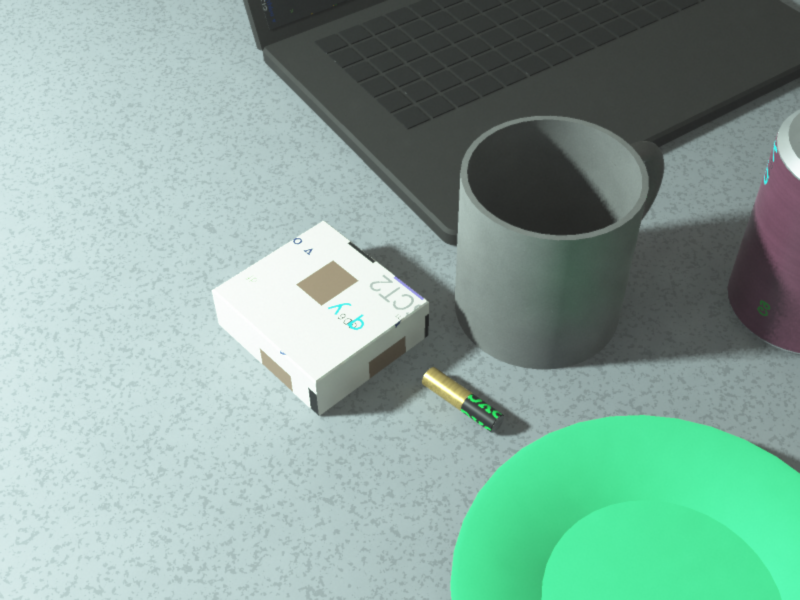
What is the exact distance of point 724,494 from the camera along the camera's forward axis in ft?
1.53

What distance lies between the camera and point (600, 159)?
0.52 m

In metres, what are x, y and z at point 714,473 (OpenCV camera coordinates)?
(0.142, 0.079, 0.472)

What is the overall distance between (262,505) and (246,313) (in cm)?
9.7

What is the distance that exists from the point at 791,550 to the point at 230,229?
0.34 metres

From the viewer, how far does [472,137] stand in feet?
2.07

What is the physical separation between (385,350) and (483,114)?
198mm

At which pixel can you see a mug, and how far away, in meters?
(545, 275), 0.476 meters

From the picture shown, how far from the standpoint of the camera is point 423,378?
0.51 metres

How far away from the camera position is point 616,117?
2.107ft

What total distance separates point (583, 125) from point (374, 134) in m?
0.16

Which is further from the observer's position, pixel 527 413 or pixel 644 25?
pixel 644 25

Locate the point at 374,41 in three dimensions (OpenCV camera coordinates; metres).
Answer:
(-0.017, -0.173, 0.697)

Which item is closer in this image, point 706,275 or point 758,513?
point 758,513

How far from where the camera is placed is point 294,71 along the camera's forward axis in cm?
67.7

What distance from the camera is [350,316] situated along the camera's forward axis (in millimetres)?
515

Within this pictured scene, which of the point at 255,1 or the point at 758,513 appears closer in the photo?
the point at 758,513

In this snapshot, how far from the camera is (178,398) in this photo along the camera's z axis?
517 mm
